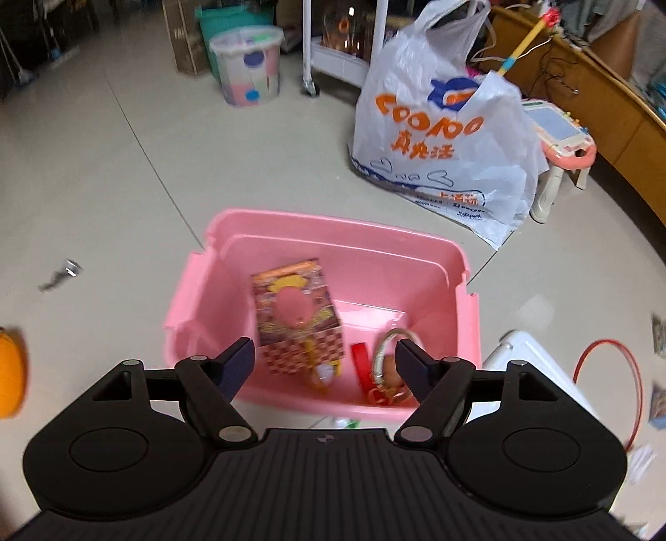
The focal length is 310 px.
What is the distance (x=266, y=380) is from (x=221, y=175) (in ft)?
1.340

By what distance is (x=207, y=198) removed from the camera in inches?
21.29

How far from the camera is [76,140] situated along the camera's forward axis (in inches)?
26.67

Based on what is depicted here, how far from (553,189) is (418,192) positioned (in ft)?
0.999

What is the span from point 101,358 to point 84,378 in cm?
4.9

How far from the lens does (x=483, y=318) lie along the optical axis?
1.425ft

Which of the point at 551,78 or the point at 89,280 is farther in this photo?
the point at 551,78

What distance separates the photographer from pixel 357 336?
1.346 ft

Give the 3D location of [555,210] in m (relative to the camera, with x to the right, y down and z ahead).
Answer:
(0.546, -0.140, 0.574)

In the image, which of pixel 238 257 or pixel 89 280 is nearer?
pixel 238 257

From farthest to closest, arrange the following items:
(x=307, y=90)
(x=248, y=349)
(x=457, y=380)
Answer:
(x=307, y=90), (x=248, y=349), (x=457, y=380)

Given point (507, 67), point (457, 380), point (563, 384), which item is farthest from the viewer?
point (507, 67)

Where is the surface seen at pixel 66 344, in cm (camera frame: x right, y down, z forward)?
(-43.7, 12.6, 37.7)

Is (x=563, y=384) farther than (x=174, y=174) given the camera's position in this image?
No

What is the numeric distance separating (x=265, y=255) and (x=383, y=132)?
29.2 centimetres

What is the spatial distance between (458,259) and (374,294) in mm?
133

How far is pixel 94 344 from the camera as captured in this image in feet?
1.258

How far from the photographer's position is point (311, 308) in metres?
0.304

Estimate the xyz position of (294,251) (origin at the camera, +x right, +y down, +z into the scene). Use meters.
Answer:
(-0.035, -0.022, 0.357)

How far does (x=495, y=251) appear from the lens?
19.74 inches

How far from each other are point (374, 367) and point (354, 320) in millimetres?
75

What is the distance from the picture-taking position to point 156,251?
0.477m

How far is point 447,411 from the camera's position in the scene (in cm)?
6.8
